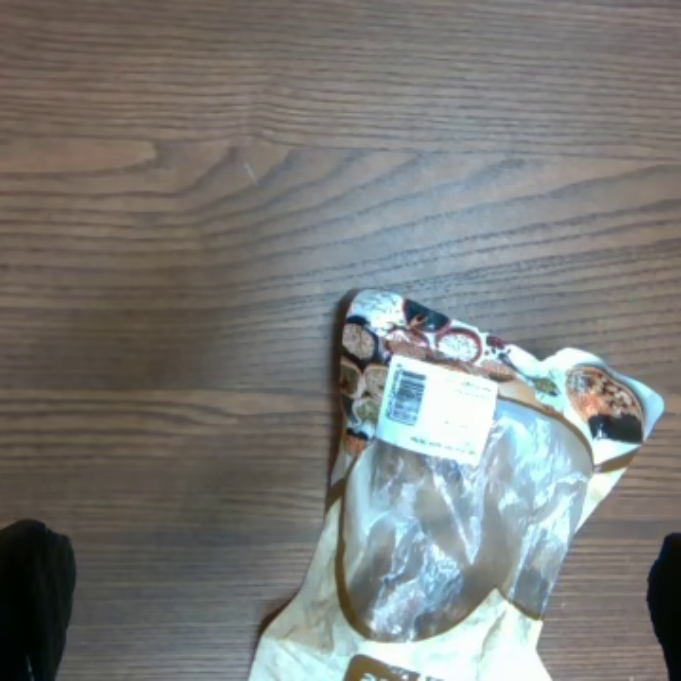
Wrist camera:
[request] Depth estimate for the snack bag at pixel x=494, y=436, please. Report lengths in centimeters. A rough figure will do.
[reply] Depth: 27 centimetres.
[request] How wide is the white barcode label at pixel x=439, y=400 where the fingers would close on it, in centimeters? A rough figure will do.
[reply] Maybe 5 centimetres.
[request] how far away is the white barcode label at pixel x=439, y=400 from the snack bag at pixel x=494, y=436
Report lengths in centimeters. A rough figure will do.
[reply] They're about 3 centimetres apart.
